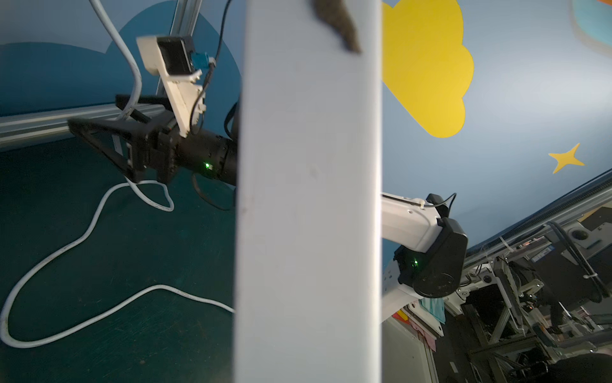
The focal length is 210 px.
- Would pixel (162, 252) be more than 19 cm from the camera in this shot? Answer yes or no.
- Yes
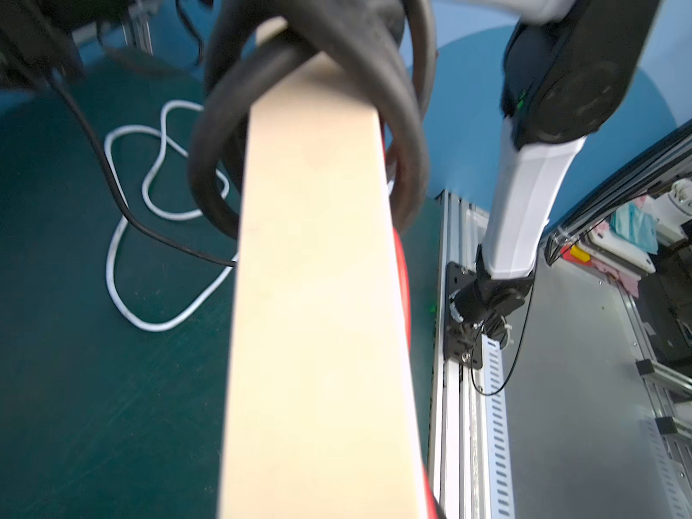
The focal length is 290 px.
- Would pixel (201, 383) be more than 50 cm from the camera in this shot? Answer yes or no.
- No
